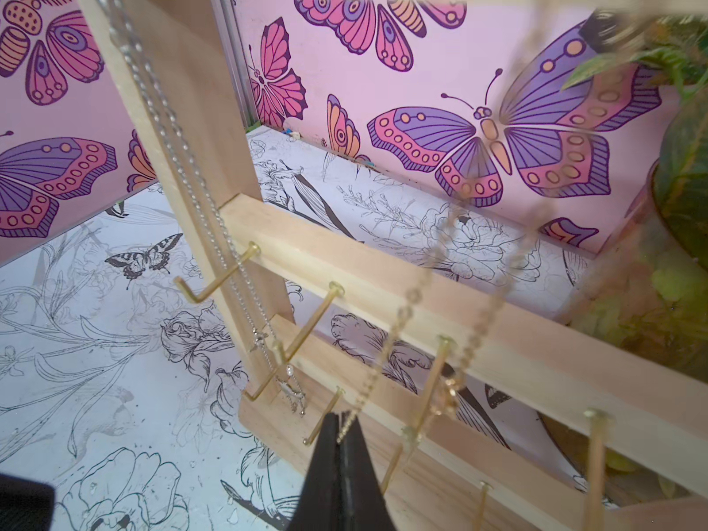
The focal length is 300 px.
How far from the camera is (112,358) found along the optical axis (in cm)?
27.2

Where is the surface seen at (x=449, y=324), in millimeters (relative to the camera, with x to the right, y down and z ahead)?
(27, 16, 88)

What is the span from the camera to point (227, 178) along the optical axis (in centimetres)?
11.7

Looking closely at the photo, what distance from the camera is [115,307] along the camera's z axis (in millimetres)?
307

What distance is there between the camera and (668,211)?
0.15m

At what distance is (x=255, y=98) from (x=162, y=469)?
1.917 feet

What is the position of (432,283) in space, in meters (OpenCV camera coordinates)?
(0.024, 0.005, 0.093)

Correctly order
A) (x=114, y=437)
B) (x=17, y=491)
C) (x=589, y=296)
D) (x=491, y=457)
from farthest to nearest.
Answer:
(x=114, y=437) > (x=589, y=296) > (x=491, y=457) > (x=17, y=491)

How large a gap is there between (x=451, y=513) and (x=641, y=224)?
7.34 inches

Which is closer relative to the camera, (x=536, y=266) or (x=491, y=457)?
(x=491, y=457)

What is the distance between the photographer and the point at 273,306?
7.13 inches

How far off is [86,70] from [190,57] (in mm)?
488

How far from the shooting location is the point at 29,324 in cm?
29.6

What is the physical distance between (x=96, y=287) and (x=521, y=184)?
51.4 centimetres

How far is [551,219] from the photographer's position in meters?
0.38

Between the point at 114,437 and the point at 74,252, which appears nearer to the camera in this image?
the point at 114,437

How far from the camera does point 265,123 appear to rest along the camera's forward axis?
60.8 cm
